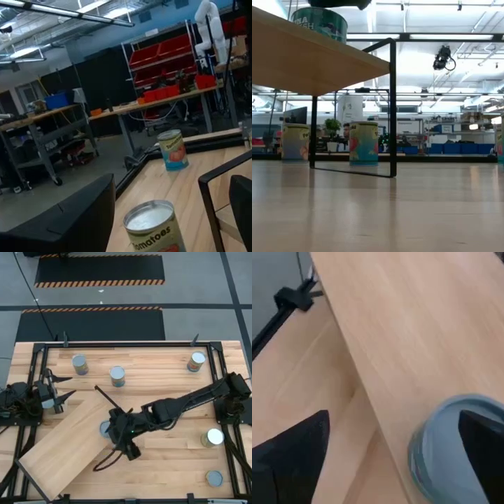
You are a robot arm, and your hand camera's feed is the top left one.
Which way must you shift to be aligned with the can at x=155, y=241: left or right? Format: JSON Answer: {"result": "left"}
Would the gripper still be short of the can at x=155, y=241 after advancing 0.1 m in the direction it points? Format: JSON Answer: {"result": true}
